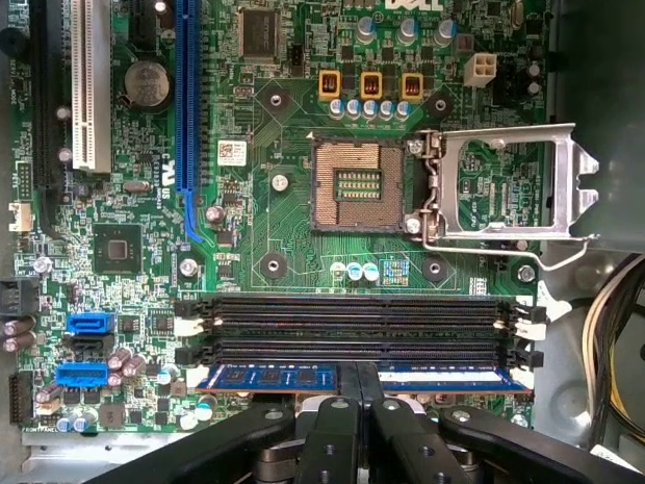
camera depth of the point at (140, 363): 7.4 in
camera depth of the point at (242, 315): 7.3 in
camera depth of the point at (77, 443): 8.0 in
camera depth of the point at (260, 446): 3.9 in
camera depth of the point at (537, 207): 7.5 in
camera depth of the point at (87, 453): 8.1 in
